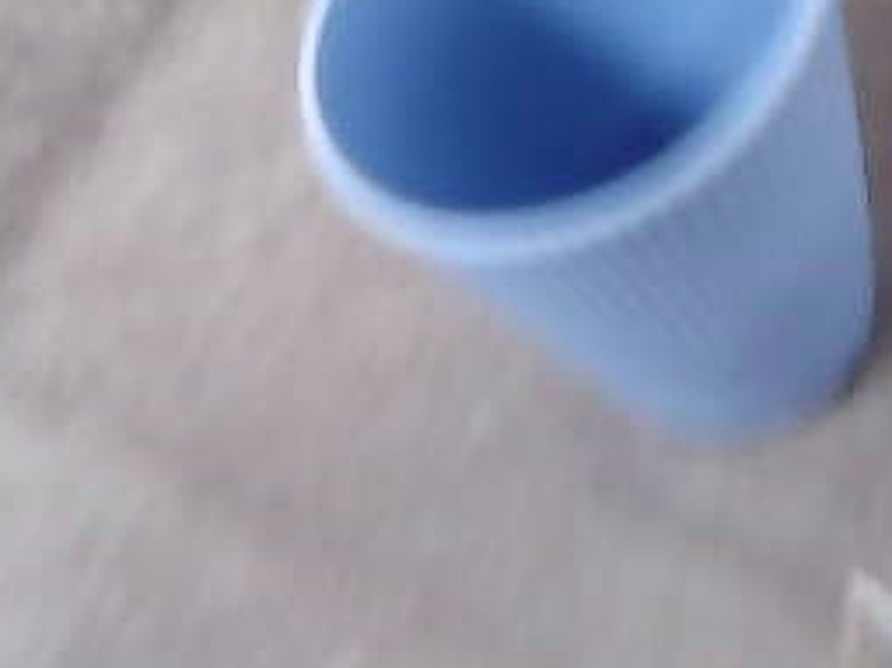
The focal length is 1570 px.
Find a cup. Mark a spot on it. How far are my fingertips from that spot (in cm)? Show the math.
Where the fingertips would meet: at (320, 642), depth ≈ 13.4 cm
Cup: at (578, 82), depth ≈ 29.8 cm
Ahead = object depth − fingertip depth = 29.8 − 13.4 = 16.4 cm
Right of the fingertips ≈ 4.9 cm
Down from the fingertips ≈ -7.4 cm
Straight-line distance = √(ahead² + right² + down²) = √(16.4² + 4.9² + (-7.4)²) = 18.6 cm
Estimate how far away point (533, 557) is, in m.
0.32
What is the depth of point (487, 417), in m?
0.34
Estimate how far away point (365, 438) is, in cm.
34.9
